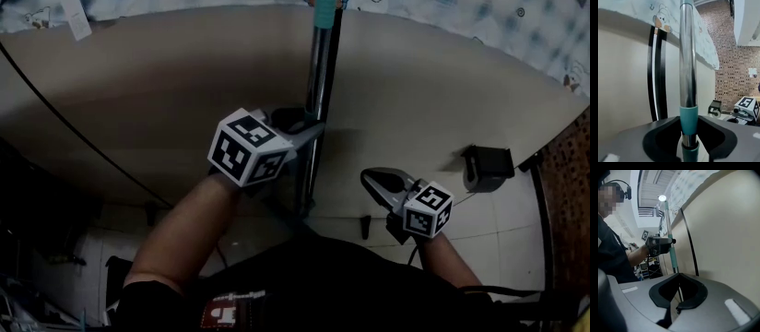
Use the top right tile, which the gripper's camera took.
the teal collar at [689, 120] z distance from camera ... 8 centimeters
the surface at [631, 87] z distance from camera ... 13 centimeters
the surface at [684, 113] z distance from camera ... 8 centimeters
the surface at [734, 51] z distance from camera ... 164 centimeters
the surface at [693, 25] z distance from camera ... 9 centimeters
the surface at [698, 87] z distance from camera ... 36 centimeters
